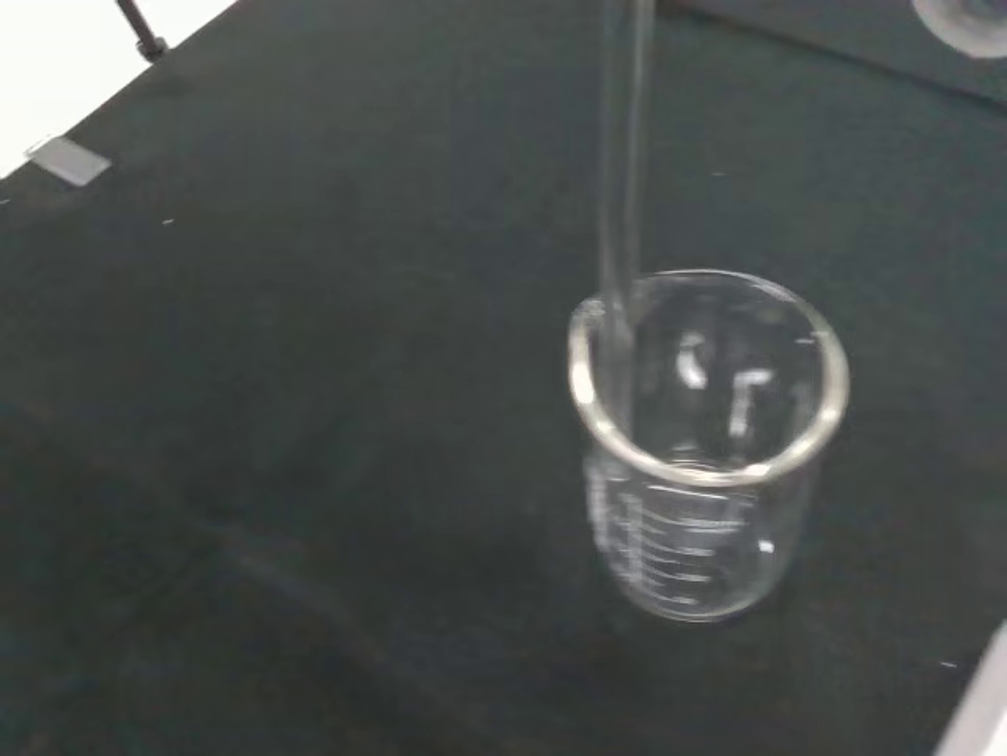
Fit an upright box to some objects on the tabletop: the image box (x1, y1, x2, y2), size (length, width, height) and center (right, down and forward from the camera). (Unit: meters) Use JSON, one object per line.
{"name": "clear glass beaker", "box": [570, 271, 848, 622], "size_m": [0.068, 0.067, 0.098], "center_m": [0.056, 0.025, 0.289]}

